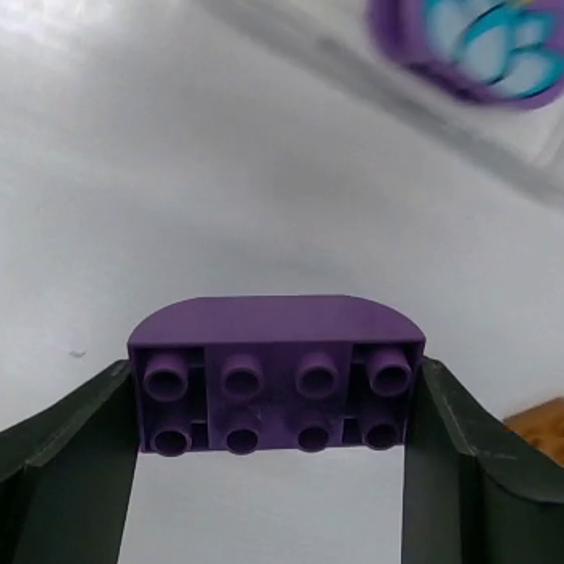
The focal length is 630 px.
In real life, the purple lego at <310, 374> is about 6.2 centimeters long.
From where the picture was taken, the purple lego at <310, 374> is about 13.7 centimeters away.
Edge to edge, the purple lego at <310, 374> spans 3.5 centimeters.
